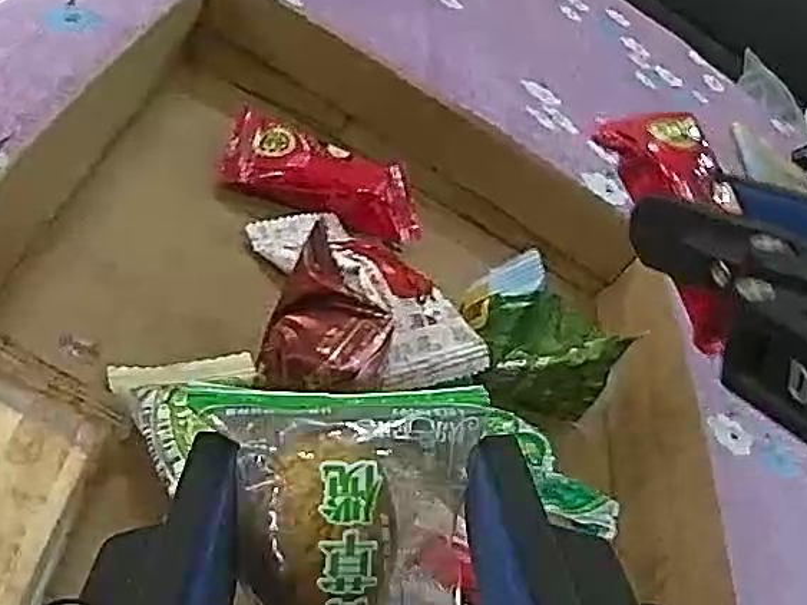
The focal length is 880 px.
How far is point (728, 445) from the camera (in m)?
0.33
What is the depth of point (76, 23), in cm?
30.3
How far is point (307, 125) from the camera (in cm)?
33.1
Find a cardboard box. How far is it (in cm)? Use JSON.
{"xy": [106, 245], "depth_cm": 23.4}
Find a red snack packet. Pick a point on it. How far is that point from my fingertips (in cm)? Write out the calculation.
Where the fingertips would meet: pixel (350, 458), depth ≈ 13.1 cm
Red snack packet: pixel (274, 162), depth ≈ 28.2 cm
Ahead = object depth - fingertip depth = 28.2 - 13.1 = 15.1 cm
Right of the fingertips ≈ -2.5 cm
Down from the fingertips ≈ -5.6 cm
Straight-line distance = sqrt(ahead^2 + right^2 + down^2) = sqrt(15.1^2 + (-2.5)^2 + (-5.6)^2) = 16.3 cm
